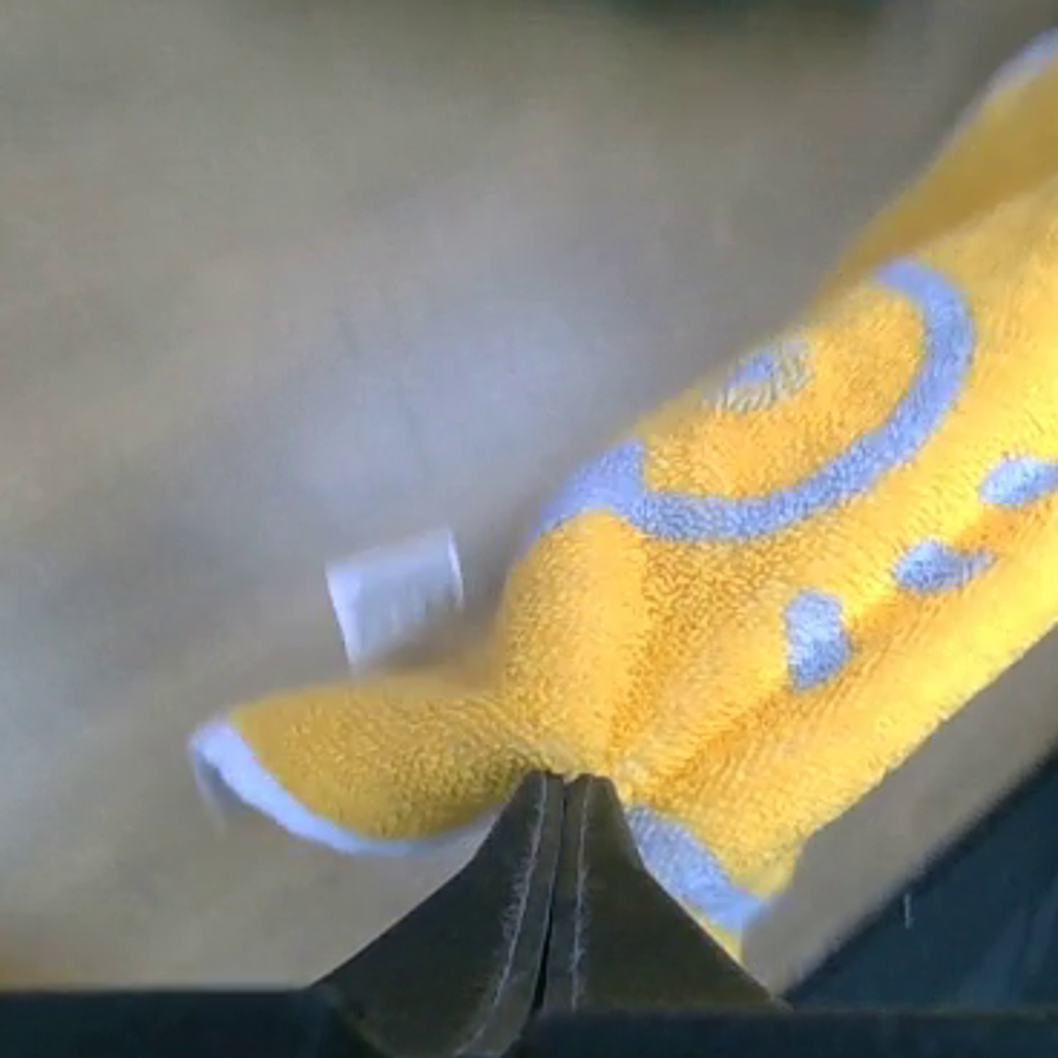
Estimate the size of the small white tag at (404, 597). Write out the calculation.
Real size ≈ 4.4 cm
Edge pixels: (336, 618), (460, 581)
Size in pixels = √((460 − 336)² + (618 − 581)²) = 129 px
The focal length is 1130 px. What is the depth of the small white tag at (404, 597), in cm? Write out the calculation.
Depth = focal length × real size ÷ size in pixels = 1130 × 4.4 ÷ 129 = 38.5 cm
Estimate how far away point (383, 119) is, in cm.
39.4
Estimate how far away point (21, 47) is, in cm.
35.0
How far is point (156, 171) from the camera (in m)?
0.363
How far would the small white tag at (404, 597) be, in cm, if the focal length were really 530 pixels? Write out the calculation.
Depth = focal length × real size ÷ size in pixels = 530 × 4.4 ÷ 129 = 18.1 cm
